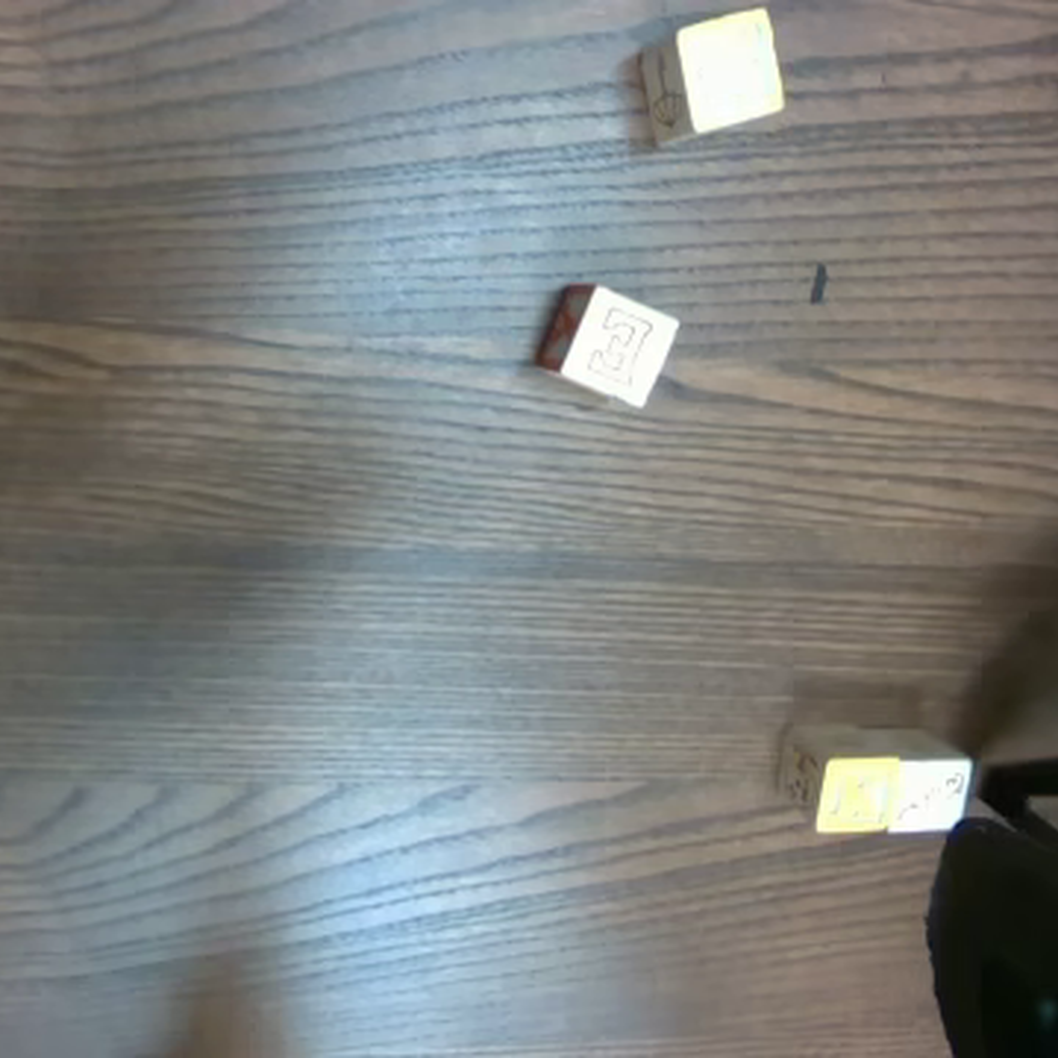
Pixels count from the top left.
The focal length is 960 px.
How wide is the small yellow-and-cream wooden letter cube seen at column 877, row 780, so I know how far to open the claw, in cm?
Approx. 3.7 cm
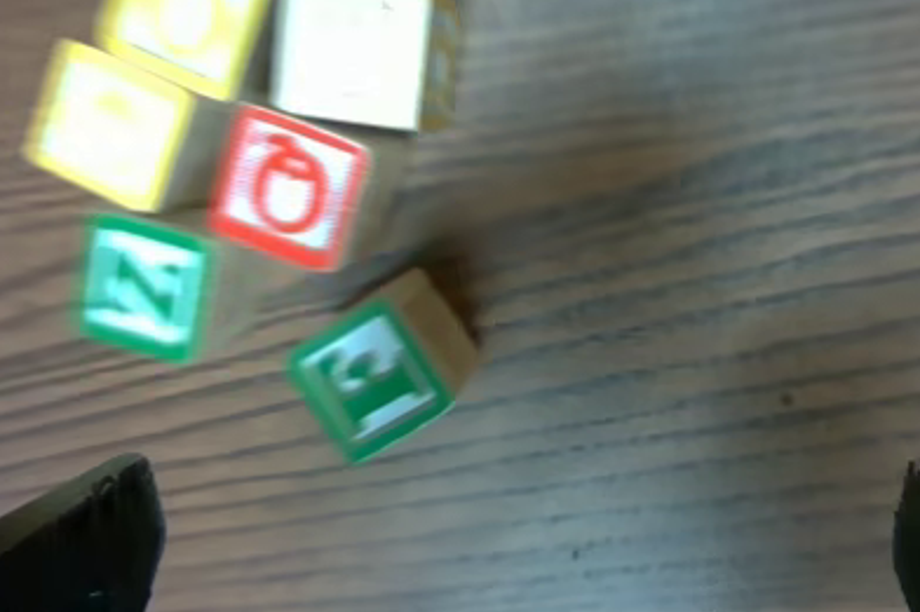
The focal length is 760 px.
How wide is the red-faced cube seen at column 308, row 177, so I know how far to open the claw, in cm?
Approx. 3.7 cm
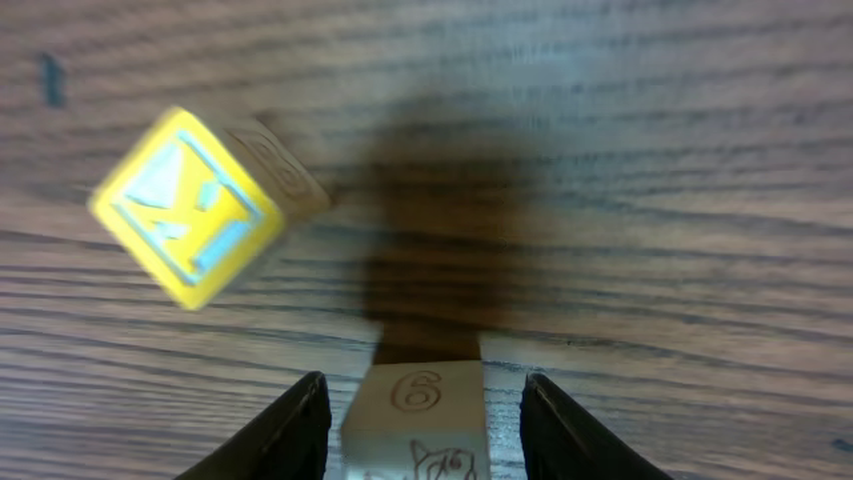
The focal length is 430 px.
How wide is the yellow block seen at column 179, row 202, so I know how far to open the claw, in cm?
Approx. 3.1 cm
